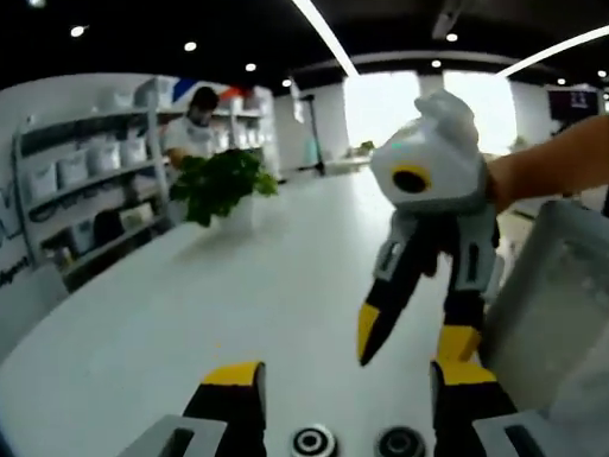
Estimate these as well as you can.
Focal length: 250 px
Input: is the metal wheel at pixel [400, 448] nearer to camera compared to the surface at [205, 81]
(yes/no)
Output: yes
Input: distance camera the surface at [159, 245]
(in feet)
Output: approximately 3.2ft
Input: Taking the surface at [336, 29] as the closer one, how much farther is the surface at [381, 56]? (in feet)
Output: approximately 1.9ft
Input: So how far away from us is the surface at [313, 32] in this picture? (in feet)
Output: approximately 10.8ft
